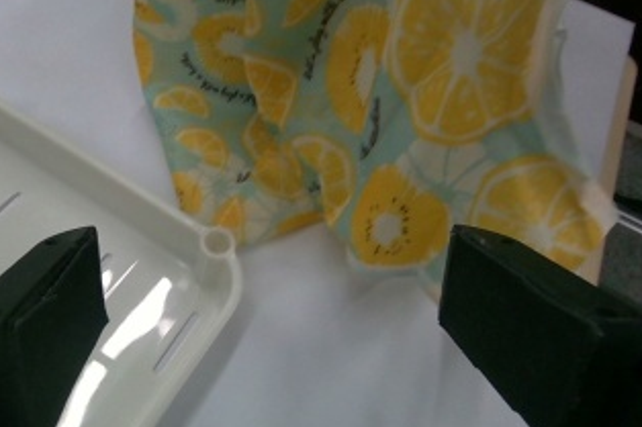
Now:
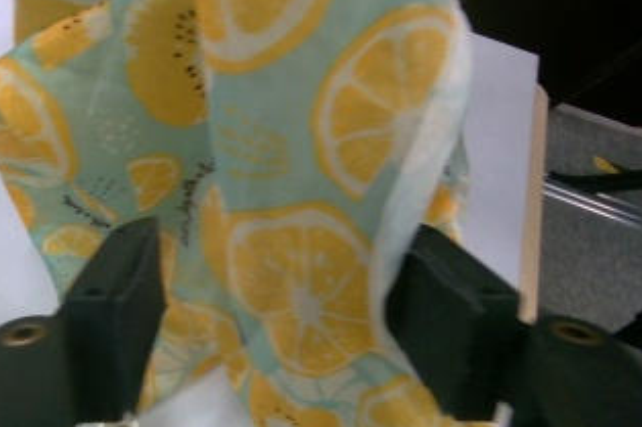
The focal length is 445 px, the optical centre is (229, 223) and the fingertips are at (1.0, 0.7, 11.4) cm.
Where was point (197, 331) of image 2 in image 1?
[289, 187]
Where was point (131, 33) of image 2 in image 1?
out of view
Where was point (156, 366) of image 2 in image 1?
[247, 213]
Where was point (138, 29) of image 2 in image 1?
out of view
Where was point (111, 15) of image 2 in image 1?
out of view
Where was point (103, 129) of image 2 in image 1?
out of view
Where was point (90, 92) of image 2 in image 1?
out of view
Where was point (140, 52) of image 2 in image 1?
out of view
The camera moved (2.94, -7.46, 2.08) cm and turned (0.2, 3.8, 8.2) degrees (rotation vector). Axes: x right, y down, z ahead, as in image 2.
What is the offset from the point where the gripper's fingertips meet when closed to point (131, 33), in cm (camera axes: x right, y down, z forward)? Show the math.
In image 1: out of view, so can't triangulate
Depth ≈ 12.1 cm
Right of the camera = (x - centre x) × depth / focal length = (131 - 229) × 12.1 / 445 = -2.7 cm
Down from the camera = (y - centre y) × depth / focal length = (33 - 223) × 12.1 / 445 = -5.2 cm
Offset = (right, down, depth) - fingertips = (-2.7, -5.2, 12.1) - (1.0, 0.7, 11.4) = (-3.7, -5.9, 0.7) cm
Between the fingers? no
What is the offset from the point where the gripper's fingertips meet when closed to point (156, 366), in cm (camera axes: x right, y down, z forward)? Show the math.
In image 1: (247, 213)
Lens distortion: small
Corrected for the turn = (247, 213) rotated by (-0.2, -3.8, -8.2) degrees = (216, 214)
Parallax in y = 214 - 366 = -152 px
Pixels from centre = 214 - 223 = -9 px
Depth = (focal length × move down - pixels from centre × move ahead) / parallax = (445 × (-7.46) - (-9) × 2.08) / (-152) = (-3319.7 - (-18.72)) / (-152) = -3300.98 / (-152) = 21.7 cm
Right of the camera = (x - centre x) × depth / focal length = (156 - 229) × 21.7 / 445 = -3.6 cm
Down from the camera = (y - centre y) × depth / focal length = (366 - 223) × 21.7 / 445 = 7.0 cm
Offset = (right, down, depth) - fingertips = (-3.6, 7.0, 21.7) - (1.0, 0.7, 11.4) = (-4.6, 6.3, 10.3) cm
Between the fingers? no
